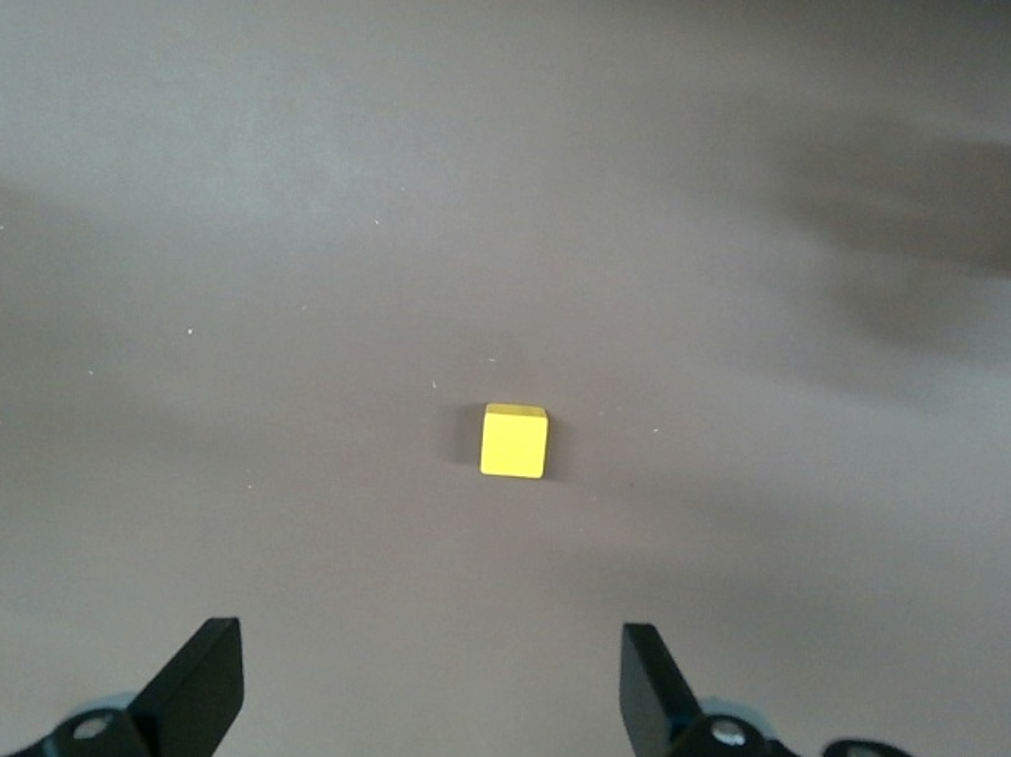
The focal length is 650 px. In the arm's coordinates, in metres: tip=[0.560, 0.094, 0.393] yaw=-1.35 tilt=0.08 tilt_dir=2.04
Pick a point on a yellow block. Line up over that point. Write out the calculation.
Yellow block: pixel (515, 430)
Where the gripper would land: (498, 419)
Error right in the image ~ 0.013 m
Error up in the image ~ -0.009 m
Image right, in the arm's axes = (cos(yaw), sin(yaw)) = (cos(-1.35), sin(-1.35)) = (0.219, -0.976)
Image up, in the arm's axes = (-sin(yaw), cos(yaw)) = (0.976, 0.219)
Move = error right * image right + error up * image up = 0.013 * (0.219, -0.976) + (-0.009) * (0.976, 0.219) = (-0.006, -0.015) m
New position = tip + move = (0.560, 0.094) + (-0.006, -0.015) = (0.554, 0.079) m
Length of the move = sqrt((-0.006)**2 + (-0.015)**2) = 0.016 m
Lined up already (within 0.02 m)? 0.016 < 0.02, so yes
